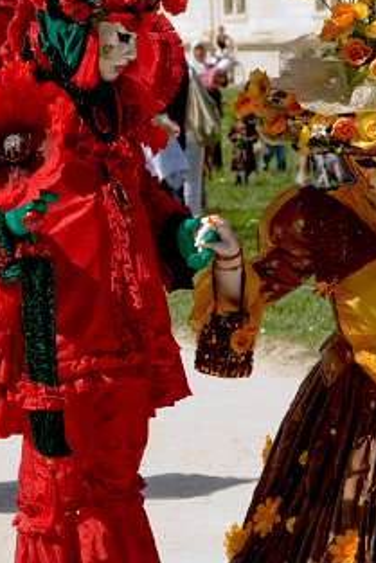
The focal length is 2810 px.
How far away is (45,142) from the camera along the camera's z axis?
650 cm

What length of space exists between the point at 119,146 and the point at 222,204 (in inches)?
666

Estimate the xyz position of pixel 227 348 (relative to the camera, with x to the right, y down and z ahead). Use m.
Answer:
(0.10, 0.16, 6.77)

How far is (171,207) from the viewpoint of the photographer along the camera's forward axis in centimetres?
691

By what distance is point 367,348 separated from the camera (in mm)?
6771

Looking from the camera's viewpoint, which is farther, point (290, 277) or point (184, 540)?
point (184, 540)

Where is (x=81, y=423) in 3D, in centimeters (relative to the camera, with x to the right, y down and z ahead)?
(-25, 34, 667)

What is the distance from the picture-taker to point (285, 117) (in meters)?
6.84

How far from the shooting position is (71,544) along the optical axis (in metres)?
6.74

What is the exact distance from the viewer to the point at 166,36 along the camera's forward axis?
6.88 metres

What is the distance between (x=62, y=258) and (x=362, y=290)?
0.76 metres

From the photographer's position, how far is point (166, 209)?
6.90 m

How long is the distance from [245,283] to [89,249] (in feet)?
1.40

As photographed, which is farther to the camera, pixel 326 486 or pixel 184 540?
pixel 184 540

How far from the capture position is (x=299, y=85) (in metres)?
6.77

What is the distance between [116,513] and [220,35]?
94.8 feet

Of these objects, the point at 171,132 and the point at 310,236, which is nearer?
the point at 310,236

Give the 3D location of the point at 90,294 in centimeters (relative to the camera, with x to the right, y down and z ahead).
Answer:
(-23, 3, 658)

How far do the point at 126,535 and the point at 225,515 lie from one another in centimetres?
308

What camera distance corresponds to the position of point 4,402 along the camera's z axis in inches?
263

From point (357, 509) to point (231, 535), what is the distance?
55cm
